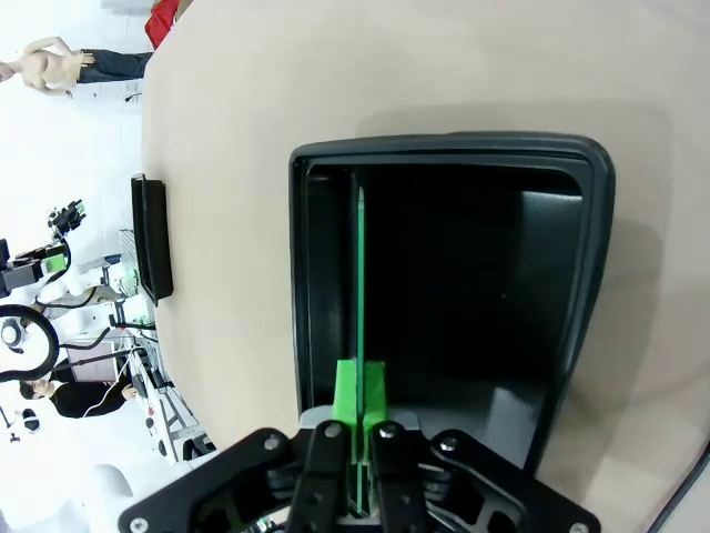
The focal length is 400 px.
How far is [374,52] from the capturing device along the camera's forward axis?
0.556 ft

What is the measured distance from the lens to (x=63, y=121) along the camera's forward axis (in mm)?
2315

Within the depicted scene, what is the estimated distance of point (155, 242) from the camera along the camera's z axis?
0.499m

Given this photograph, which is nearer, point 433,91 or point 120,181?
point 433,91

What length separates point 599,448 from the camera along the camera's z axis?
115mm

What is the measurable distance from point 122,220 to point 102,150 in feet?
1.970

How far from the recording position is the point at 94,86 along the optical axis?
241.5 cm

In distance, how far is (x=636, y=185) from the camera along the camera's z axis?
0.317 feet

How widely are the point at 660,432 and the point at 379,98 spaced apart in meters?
0.180

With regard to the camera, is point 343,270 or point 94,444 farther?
point 94,444

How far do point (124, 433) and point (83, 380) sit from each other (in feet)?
2.890

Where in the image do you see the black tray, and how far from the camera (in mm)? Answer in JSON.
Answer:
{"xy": [477, 278], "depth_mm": 146}

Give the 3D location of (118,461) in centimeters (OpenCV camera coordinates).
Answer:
(-214.5, 167.3, 285.8)

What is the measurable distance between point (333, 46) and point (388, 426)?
0.189 metres

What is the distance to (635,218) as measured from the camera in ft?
0.325

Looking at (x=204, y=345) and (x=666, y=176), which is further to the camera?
(x=204, y=345)

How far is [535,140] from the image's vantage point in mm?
91

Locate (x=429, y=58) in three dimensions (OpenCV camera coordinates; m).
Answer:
(0.031, -0.091, 0.146)

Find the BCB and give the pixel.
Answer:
[361, 279]
